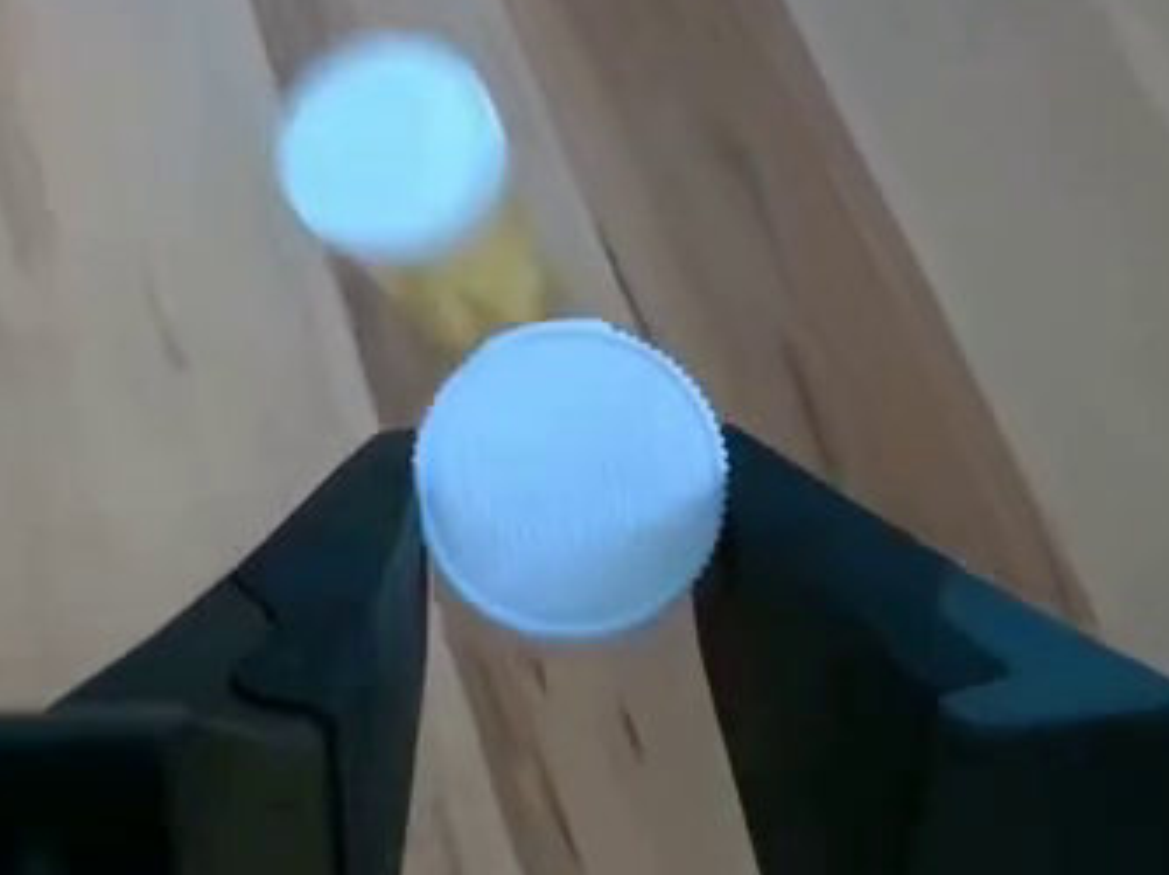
Prompt: In the real world, how wide is the white cap seen at (568, 460) in inches?
Response: 1in

Prompt: What's the z-distance of the white cap seen at (568, 460) from the camera in inches?
Response: 4in

